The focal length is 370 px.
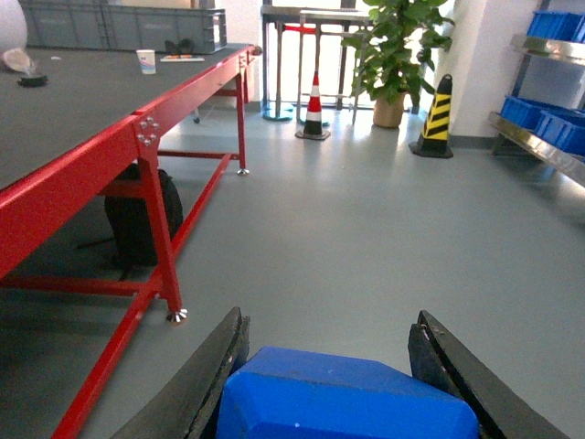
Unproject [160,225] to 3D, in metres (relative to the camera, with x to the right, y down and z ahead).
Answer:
(-0.452, -0.012, 1.197)

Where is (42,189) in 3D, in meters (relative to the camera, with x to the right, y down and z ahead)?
(-0.449, -0.069, 0.642)

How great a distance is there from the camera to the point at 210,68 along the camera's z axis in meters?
1.715

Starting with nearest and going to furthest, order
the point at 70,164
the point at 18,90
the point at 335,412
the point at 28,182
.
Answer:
the point at 335,412, the point at 28,182, the point at 70,164, the point at 18,90

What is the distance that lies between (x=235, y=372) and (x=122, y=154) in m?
0.963

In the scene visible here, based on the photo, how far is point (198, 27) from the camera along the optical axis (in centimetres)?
203.9

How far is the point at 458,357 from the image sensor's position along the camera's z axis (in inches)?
2.97

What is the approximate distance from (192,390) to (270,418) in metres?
0.015

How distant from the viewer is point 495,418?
6.6 cm

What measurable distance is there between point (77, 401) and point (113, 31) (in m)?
1.987

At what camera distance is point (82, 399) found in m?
0.983

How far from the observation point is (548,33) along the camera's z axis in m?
2.432

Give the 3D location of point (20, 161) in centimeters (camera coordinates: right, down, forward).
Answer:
(-52.0, -12.7, 68.5)

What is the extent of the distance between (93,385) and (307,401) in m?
1.186

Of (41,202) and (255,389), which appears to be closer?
(255,389)

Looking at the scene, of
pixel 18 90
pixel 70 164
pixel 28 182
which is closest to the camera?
pixel 28 182

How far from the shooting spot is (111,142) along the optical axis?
0.863m

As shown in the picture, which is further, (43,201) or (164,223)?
(164,223)

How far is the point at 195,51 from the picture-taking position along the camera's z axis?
209.2cm

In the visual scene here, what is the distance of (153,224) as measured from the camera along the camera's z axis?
1191 millimetres

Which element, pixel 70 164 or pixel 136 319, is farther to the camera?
pixel 136 319

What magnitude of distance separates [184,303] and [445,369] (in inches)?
61.65

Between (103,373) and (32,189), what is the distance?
0.663 metres
